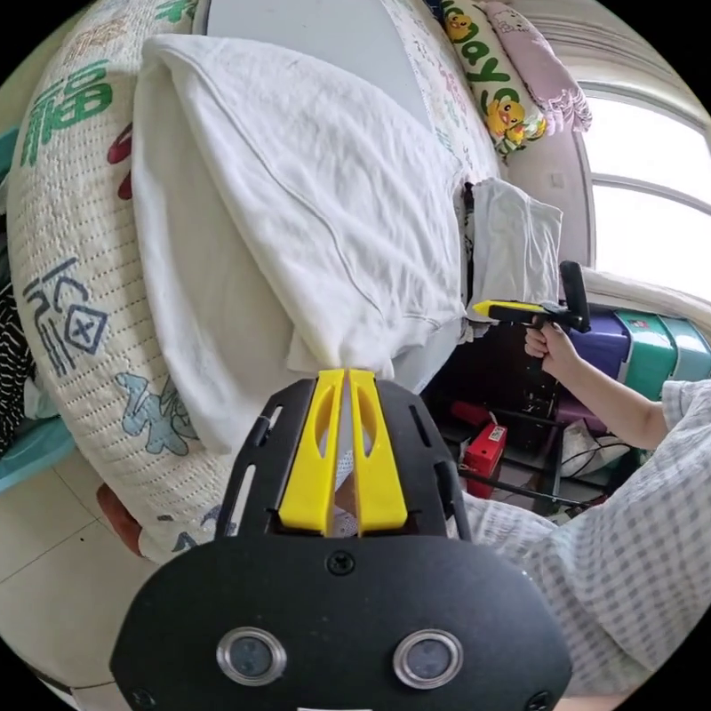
- When you look at this picture and think about how far things are from the camera, which would you say is nearer, the point at (322,289) or the point at (163,244)?
= point at (163,244)
- Is the point at (189,312) out past 8 centimetres from the camera? True or false?
= true
- Is the gap between the camera and the point at (517,468) smaller than 300 centimetres? True or false?
= true
- In this picture, how far from the camera is the point at (524,420)? Measure in cm.
= 137.6
- the point at (255,578) or the point at (461,249) nearer to camera
= point at (255,578)
- Could you work out the distance between the point at (163,244) and the point at (461,249)? Measure in cm.
= 70.1
- Tell me the distance between the point at (524,420) and the point at (189,312). Measure in cm.
= 178.0
